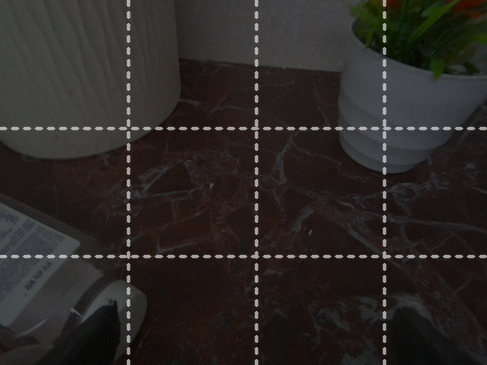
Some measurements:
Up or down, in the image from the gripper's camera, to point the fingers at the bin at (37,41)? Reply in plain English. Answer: Up from the camera's view.
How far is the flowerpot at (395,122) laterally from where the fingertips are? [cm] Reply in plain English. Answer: Approximately 12.6 centimetres to the right.
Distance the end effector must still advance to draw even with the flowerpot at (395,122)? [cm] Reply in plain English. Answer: Approximately 16.1 centimetres.
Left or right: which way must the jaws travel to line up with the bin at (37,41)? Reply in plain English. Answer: I'm going with left.
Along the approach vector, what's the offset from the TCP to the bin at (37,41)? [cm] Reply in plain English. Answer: Approx. 16.5 centimetres.
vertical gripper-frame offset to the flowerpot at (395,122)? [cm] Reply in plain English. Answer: I'd say 0.9 centimetres up.
